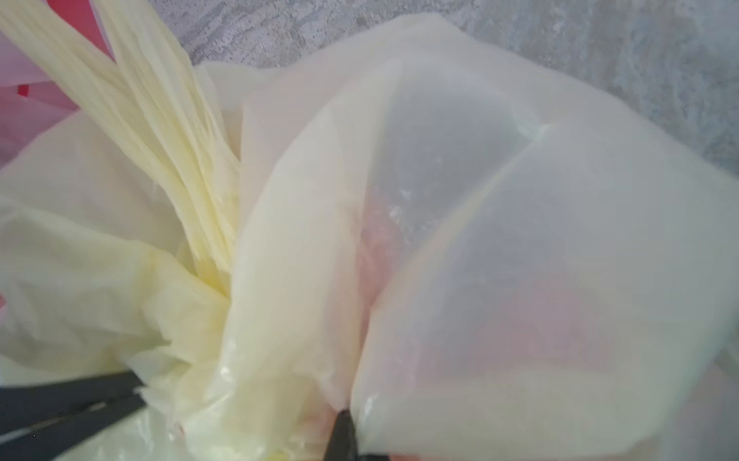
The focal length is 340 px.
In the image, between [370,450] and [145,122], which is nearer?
[370,450]

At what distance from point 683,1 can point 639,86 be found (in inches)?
1.46

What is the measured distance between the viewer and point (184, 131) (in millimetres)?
101

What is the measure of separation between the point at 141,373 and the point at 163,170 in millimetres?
58

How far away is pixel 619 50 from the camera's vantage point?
0.534ft

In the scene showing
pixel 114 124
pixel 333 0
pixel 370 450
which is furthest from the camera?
pixel 333 0

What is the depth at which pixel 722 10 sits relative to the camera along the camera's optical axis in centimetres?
15.2

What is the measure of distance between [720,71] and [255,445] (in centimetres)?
22.6

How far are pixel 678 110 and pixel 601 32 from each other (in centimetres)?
4.8

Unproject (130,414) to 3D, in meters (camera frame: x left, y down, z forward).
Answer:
(0.071, 0.051, 0.101)

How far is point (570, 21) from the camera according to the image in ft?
0.552

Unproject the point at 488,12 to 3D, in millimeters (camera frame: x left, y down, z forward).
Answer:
(-61, -105, 179)

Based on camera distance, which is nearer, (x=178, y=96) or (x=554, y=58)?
(x=178, y=96)

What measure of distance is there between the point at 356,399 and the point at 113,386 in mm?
73

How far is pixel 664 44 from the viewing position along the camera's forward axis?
158mm

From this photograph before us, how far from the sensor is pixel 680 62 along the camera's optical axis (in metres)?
0.156

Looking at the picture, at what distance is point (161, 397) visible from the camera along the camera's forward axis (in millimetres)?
101

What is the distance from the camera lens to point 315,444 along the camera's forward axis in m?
0.095

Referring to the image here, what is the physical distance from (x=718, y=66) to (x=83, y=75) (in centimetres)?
24.1

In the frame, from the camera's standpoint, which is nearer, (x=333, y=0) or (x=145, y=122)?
(x=145, y=122)

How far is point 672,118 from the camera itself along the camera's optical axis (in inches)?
6.18

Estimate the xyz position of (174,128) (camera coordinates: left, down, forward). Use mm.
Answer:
(57, -28, 101)

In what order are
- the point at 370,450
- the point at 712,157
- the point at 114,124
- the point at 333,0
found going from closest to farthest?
the point at 370,450 < the point at 114,124 < the point at 712,157 < the point at 333,0
